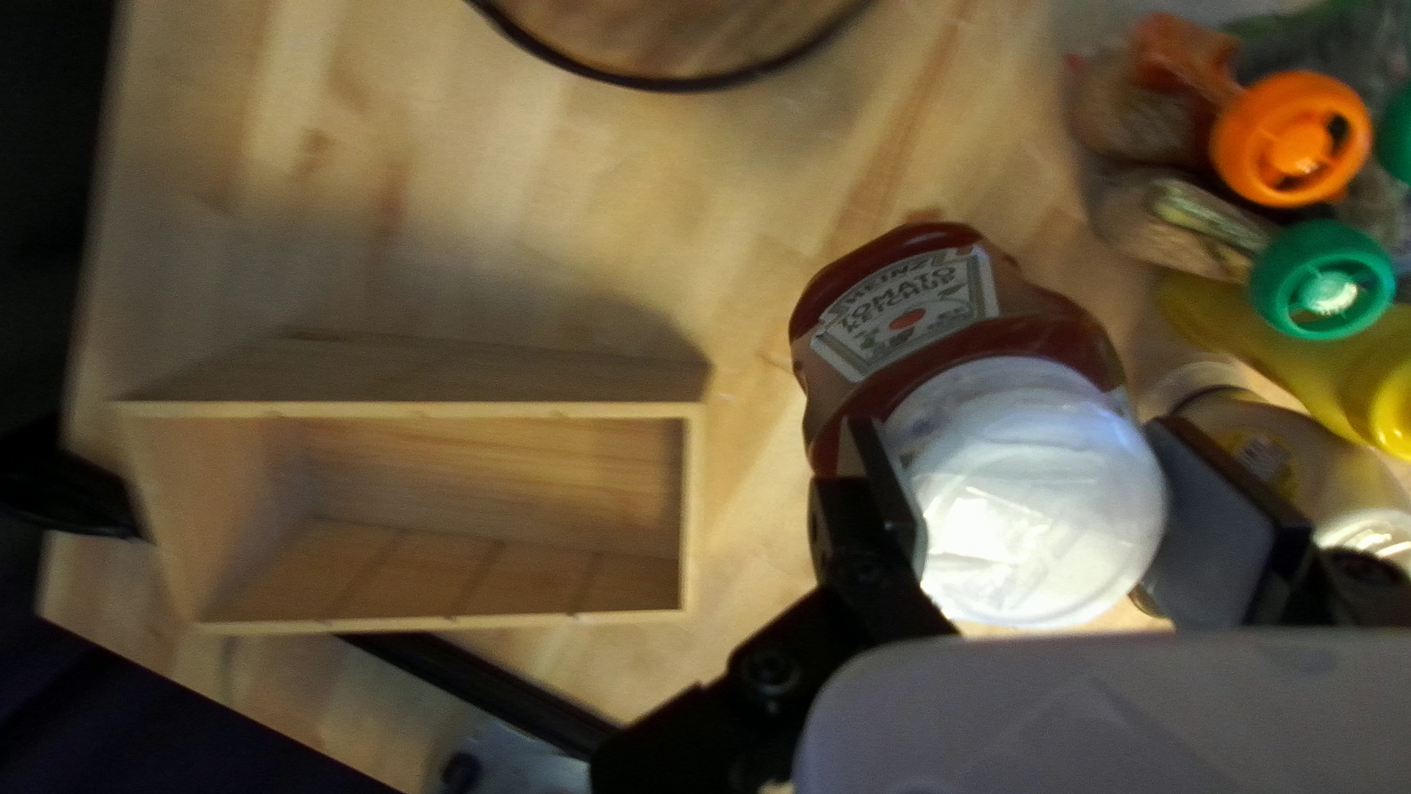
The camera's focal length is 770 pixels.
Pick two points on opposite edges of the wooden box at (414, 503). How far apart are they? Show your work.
Actual size: about 15.1 cm
Endpoints: (412, 340), (416, 629)
Size in pixels = sqrt((416 - 412)^2 + (629 - 340)^2) = 289 px
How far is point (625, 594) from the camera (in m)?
0.43
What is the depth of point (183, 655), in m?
0.56
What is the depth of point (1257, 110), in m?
0.20
